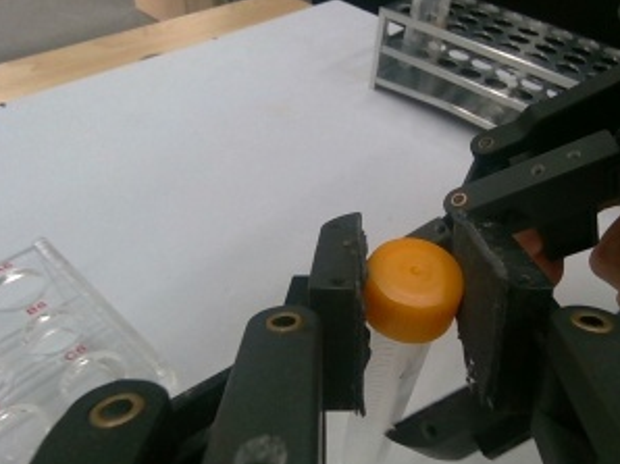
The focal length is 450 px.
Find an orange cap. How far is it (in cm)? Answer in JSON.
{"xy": [415, 275], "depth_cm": 9.0}
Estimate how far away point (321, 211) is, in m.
0.30
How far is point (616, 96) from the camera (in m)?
0.15
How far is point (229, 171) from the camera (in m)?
0.32
